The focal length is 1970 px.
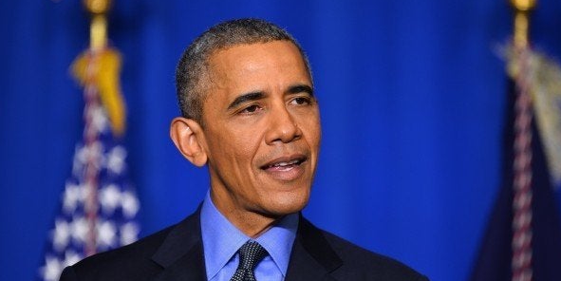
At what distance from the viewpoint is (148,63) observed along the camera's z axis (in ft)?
24.8

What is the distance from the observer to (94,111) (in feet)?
24.3

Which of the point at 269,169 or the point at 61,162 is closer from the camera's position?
the point at 269,169

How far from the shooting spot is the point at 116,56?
745 cm

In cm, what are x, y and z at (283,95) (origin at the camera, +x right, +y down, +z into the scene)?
(1, -9, 383)

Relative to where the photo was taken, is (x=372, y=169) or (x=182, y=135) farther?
(x=372, y=169)

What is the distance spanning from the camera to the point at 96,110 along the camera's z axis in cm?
740

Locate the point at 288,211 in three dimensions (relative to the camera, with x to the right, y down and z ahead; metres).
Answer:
(0.01, 0.14, 3.77)

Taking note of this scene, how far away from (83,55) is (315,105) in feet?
12.0

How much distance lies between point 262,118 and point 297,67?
18 centimetres

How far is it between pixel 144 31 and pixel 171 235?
3613mm

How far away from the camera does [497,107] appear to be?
744cm

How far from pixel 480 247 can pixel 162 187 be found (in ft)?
3.99

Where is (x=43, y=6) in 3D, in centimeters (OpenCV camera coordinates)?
(-93, -53, 772)

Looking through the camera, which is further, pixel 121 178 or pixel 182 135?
pixel 121 178

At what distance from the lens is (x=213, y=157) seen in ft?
13.4

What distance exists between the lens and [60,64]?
760 centimetres

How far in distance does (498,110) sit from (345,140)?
591 mm

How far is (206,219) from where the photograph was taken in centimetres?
409

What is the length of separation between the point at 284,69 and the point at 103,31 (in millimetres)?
3537

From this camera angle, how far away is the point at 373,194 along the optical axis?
7380 millimetres
